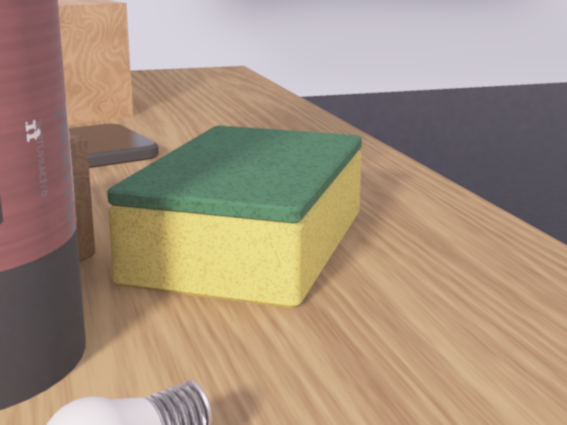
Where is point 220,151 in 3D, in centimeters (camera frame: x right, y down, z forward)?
(-2.6, -2.6, 34.0)

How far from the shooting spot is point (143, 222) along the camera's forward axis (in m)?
0.287

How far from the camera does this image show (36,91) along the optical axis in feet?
0.689

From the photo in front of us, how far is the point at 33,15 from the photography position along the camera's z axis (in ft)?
0.675

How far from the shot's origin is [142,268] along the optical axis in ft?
0.963

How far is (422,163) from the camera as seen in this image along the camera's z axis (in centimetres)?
365.4

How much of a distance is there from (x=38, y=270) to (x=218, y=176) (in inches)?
3.85

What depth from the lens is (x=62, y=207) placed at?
22.8cm

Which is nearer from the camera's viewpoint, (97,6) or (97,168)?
(97,168)

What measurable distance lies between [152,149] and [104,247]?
0.465 ft

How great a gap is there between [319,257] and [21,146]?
5.13 inches

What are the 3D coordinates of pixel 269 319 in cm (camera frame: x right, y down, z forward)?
(-0.5, 3.6, 27.5)

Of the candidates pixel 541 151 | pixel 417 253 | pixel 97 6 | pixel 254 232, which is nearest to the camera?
pixel 254 232

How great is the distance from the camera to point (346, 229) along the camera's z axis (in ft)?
1.152

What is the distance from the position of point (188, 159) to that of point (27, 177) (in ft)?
0.392

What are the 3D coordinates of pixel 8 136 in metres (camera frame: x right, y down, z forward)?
(-0.070, -0.019, 0.204)

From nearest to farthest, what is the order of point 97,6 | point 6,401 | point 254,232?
point 6,401 → point 254,232 → point 97,6

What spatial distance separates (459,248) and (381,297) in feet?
0.204

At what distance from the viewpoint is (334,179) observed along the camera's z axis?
0.318 meters

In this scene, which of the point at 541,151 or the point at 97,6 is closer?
the point at 97,6

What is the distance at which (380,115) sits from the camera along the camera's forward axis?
15.291ft

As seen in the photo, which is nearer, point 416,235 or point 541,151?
point 416,235

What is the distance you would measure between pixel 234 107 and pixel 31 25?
16.38 inches
